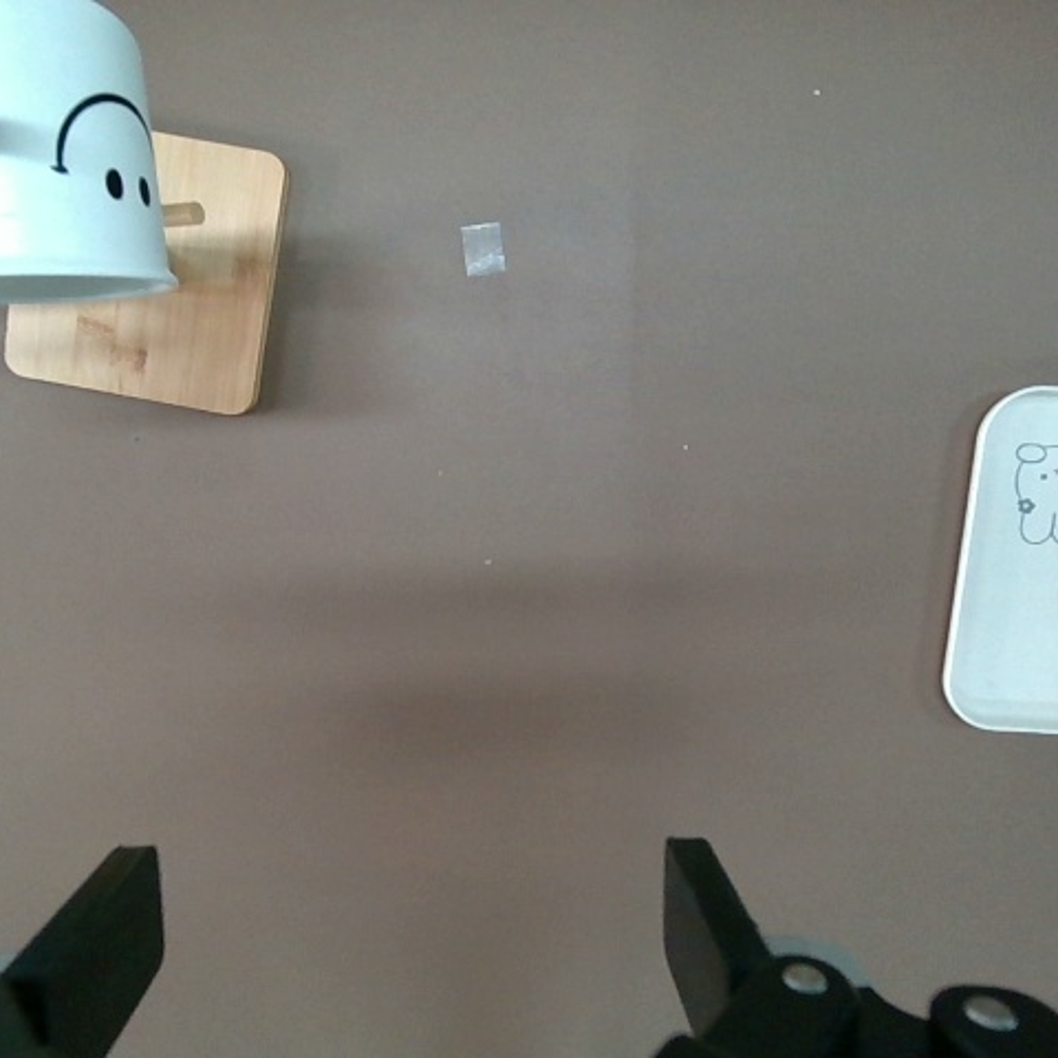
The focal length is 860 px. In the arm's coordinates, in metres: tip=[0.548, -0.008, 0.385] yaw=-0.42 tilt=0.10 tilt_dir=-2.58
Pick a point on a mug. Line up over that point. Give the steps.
Mug: at (7, 166)
Where the gripper would land: (490, 530)
Error right in the picture ≈ -0.130 m
Error up in the picture ≈ 0.157 m
Picture right, in the arm's axes = (cos(yaw), sin(yaw)) = (cos(-0.42), sin(-0.42)) = (0.913, -0.408)
Picture up, in the arm's axes = (-sin(yaw), cos(yaw)) = (0.408, 0.913)
Move = error right * picture right + error up * picture up = -0.130 * (0.913, -0.408) + 0.157 * (0.408, 0.913) = (-0.055, 0.196) m
New position = tip + move = (0.548, -0.008) + (-0.055, 0.196) = (0.493, 0.188) m
Distance to move = sqrt((-0.055)^2 + 0.196^2) = 0.204 m
Lined up to begin with (within 0.02 m)? 0.204 >= 0.02, so no
